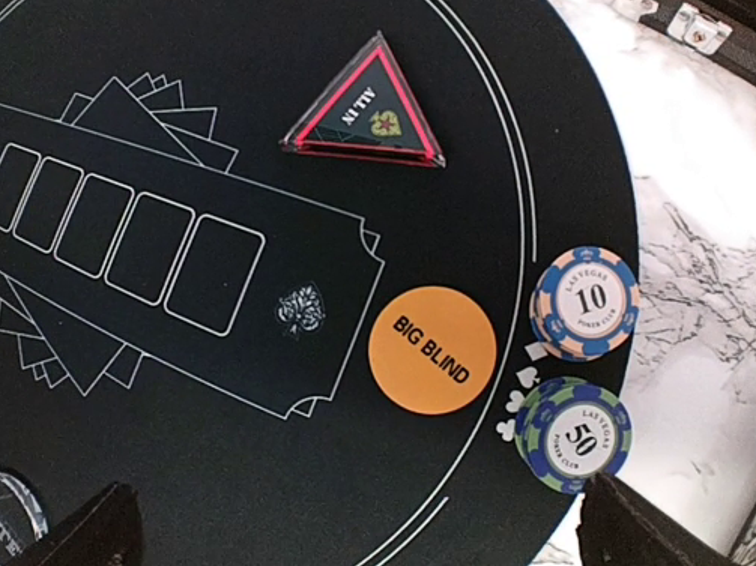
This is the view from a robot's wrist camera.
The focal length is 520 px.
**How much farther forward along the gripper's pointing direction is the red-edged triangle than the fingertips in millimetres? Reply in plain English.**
About 157 mm, forward only.

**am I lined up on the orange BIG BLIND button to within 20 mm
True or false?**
false

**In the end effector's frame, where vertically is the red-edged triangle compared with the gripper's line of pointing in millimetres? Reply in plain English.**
Move 47 mm up.

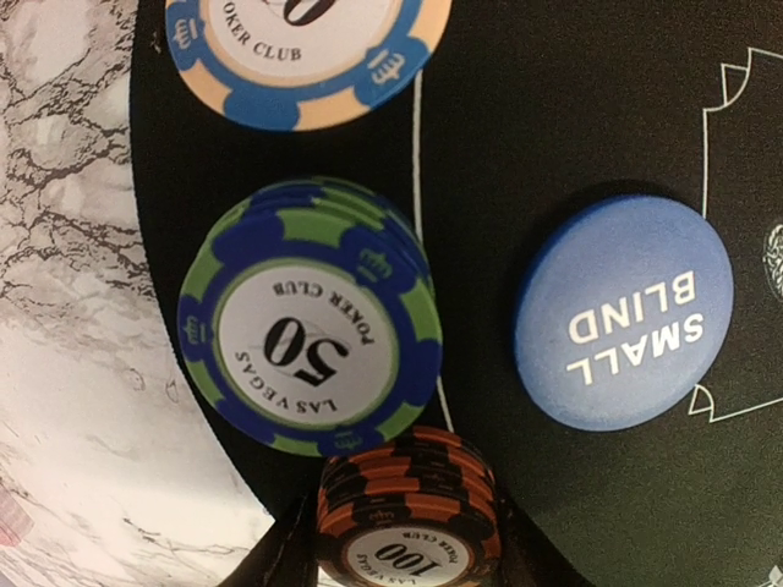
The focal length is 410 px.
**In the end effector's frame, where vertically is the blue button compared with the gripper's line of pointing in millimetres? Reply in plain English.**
Move 60 mm up.

